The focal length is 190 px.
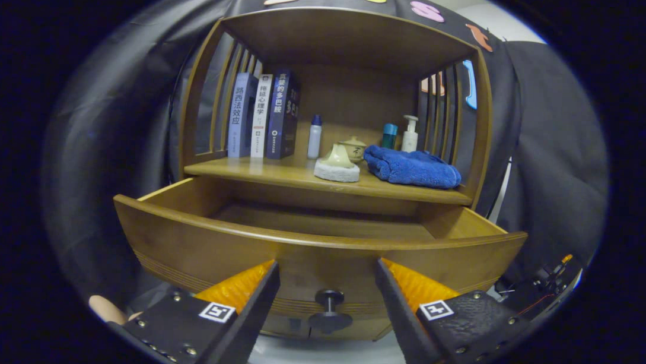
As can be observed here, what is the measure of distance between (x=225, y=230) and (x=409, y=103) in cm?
65.9

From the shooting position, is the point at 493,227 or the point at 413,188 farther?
the point at 413,188

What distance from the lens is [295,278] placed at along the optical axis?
0.139 m

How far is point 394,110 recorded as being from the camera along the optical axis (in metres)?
0.571

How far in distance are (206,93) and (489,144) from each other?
0.851m

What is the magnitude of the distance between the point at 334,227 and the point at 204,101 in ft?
2.215

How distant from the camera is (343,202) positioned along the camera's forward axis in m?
0.464

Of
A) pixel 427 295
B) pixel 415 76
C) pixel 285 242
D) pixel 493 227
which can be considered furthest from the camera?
pixel 415 76

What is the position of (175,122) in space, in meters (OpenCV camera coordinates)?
(-0.538, -0.255, 0.522)

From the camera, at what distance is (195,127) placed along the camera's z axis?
292 mm

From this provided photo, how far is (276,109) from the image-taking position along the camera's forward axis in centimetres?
43.0

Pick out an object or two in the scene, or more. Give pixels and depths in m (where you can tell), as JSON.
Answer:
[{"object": "drawer knob", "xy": [330, 310]}, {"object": "blue towel", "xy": [414, 168], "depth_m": 0.311}, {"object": "cream teapot", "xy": [353, 145], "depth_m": 0.492}, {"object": "brown shelf", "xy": [277, 174], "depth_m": 0.304}]

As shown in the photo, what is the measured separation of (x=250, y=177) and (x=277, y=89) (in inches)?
11.30

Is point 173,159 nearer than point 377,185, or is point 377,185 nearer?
point 377,185

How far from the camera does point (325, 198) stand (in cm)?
46.3

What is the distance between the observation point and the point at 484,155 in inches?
9.94

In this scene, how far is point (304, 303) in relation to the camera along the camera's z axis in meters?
0.143

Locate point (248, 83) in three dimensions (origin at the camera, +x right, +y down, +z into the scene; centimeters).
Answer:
(-18.5, -27.9, 39.4)
